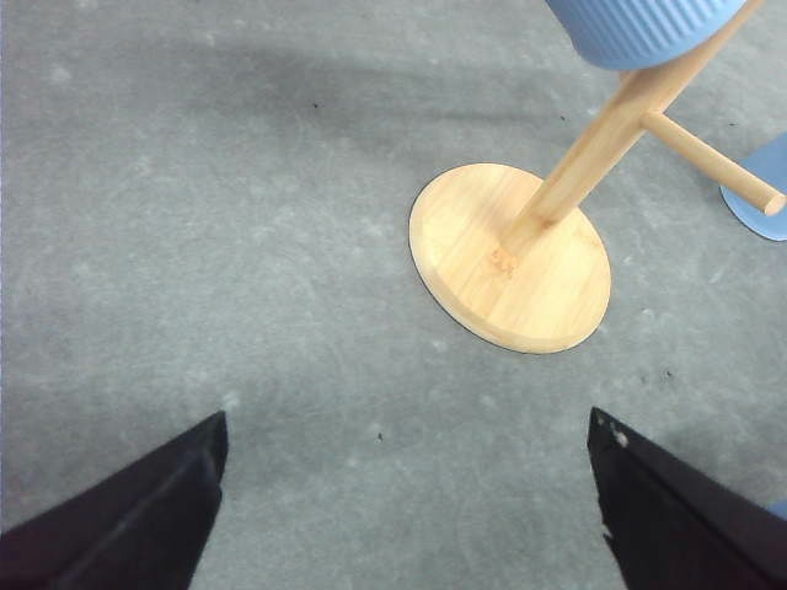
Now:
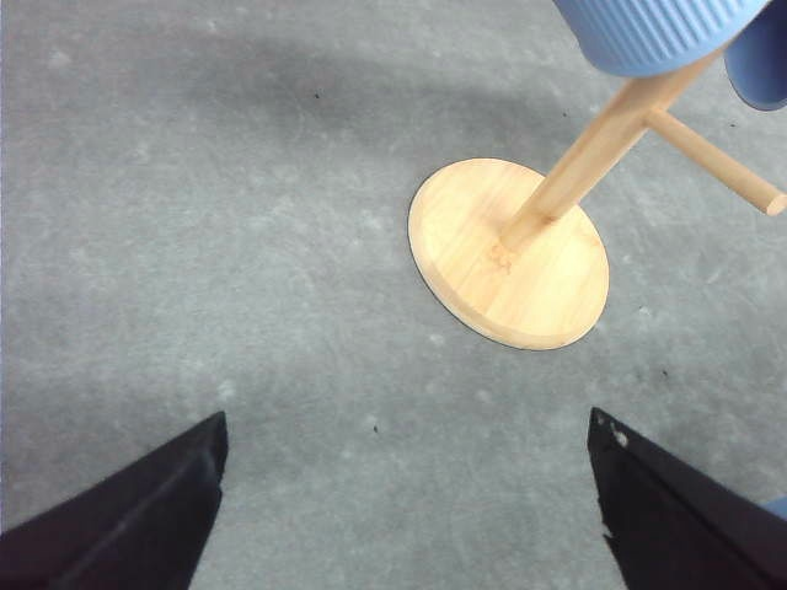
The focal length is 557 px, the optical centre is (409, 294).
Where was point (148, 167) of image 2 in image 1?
[149, 180]
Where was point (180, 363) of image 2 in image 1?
[184, 374]
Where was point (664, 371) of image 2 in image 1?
[668, 373]
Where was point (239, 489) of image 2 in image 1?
[245, 499]
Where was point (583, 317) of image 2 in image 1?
[585, 320]
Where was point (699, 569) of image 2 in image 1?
on the gripper
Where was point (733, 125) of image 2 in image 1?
[732, 125]
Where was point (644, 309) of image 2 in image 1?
[647, 310]
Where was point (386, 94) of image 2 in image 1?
[385, 101]
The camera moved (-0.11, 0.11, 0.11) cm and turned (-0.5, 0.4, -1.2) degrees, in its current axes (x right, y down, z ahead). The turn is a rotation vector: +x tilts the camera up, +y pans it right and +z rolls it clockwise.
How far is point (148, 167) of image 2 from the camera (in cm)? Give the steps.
Same point in image 1: (149, 180)
Lens distortion: small
Corrected for the turn = (149, 180) rotated by (0.5, -0.4, 1.2) degrees = (146, 169)
Disparity in x = 146 - 148 = -2 px, too small to triangulate
Depth ≈ 33.2 cm
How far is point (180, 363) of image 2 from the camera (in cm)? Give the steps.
Same point in image 1: (184, 374)
Lens distortion: small
Corrected for the turn = (184, 374) rotated by (0.5, -0.4, 1.2) degrees = (178, 364)
Disparity in x = 178 - 180 = -2 px, too small to triangulate
Depth ≈ 28.4 cm
